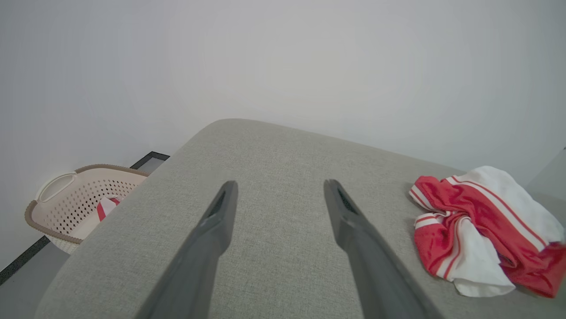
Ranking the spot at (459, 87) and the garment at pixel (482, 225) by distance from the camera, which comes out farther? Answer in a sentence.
Ranking the spot at (459, 87) and the garment at pixel (482, 225) by depth, the farther comes out as the spot at (459, 87).
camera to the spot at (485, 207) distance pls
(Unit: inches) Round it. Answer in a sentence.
From the lens, the spot at (485, 207) is about 11 in away.
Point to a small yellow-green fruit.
I can't see the small yellow-green fruit here.
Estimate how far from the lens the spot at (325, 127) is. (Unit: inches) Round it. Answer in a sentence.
From the lens, the spot at (325, 127) is about 27 in away.
